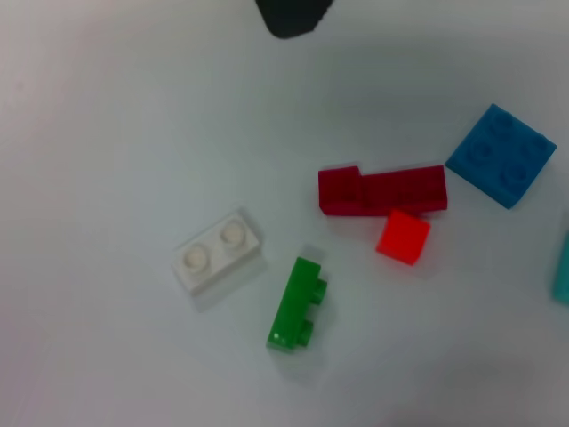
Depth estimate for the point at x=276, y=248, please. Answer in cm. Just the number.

20.8

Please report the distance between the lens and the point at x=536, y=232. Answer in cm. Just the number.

21.6

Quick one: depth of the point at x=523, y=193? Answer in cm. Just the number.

21.2

